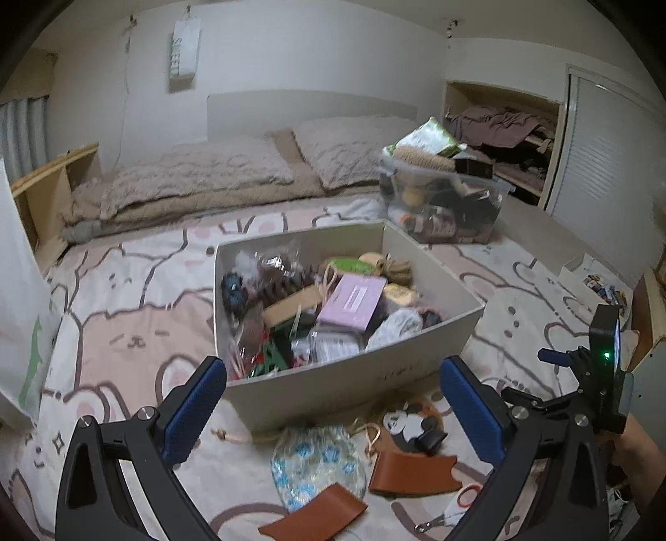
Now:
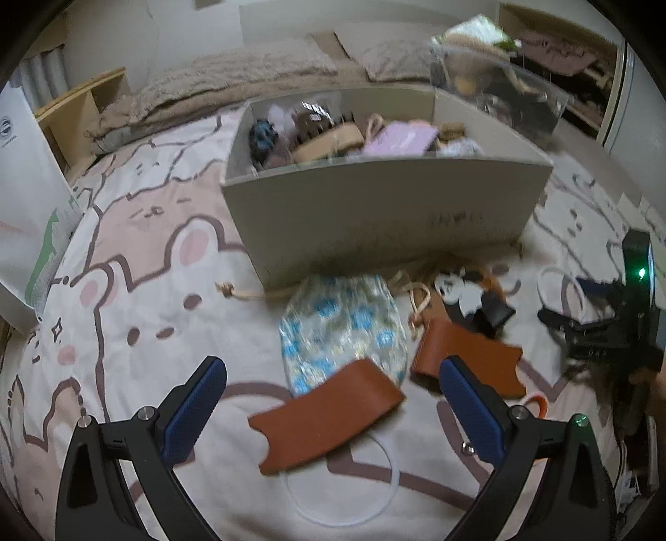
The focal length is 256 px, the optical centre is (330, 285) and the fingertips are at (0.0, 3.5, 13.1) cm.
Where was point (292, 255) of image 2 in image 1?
[273, 416]
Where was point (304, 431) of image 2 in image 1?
[301, 533]
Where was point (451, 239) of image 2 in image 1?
[395, 383]
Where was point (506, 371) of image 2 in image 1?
[444, 475]
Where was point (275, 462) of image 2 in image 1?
out of view
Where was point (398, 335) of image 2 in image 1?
[357, 465]
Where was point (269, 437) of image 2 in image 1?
[275, 538]
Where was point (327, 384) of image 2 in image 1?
[312, 501]
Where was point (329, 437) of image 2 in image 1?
[319, 535]
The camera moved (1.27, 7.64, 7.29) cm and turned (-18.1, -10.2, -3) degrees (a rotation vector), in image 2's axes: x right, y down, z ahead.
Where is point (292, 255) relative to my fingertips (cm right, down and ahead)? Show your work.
Match in image 1: (273, 416)
Lens distortion: too large to triangulate
Depth by eye ≈ 20.4 cm
Right of the camera = (x - centre x) · depth / focal length = (292 - 330) · 20.4 / 256 = -3.0 cm
Down from the camera = (y - centre y) · depth / focal length = (255 - 285) · 20.4 / 256 = -2.4 cm
From the fingertips = (right, down, depth) - fingertips = (-3.0, -2.4, 20.4) - (0.0, 3.5, 13.1) = (-3.0, -5.9, 7.3) cm
Would closing now pinch that exact spot? no
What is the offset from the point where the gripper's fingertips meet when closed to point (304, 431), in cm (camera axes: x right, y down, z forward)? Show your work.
Match in image 1: (301, 533)
Lens distortion: too large to triangulate
Depth by eye ≈ 14.8 cm
Right of the camera ≈ -1.7 cm
Down from the camera ≈ 9.6 cm
From the fingertips = (right, down, depth) - fingertips = (-1.7, 9.6, 14.8) - (0.0, 3.5, 13.1) = (-1.7, 6.1, 1.7) cm
Would closing now pinch that exact spot? no
